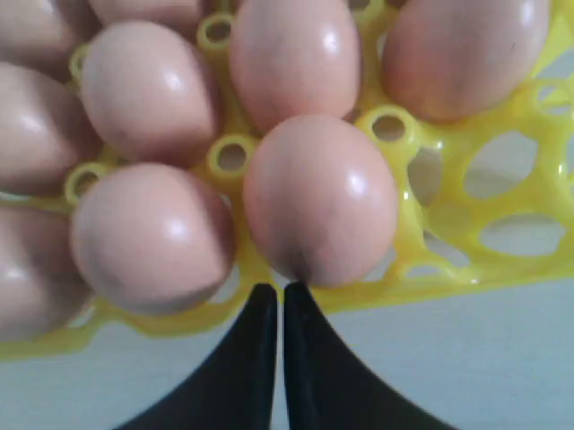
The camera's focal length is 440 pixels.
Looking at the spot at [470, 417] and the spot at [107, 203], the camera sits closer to the spot at [107, 203].
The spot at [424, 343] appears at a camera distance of 15.8 centimetres.
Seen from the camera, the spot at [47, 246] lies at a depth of 13.1 centimetres.
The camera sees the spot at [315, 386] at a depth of 7.1 centimetres.
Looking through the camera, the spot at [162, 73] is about 12.9 centimetres away.
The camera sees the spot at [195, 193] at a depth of 12.2 centimetres.
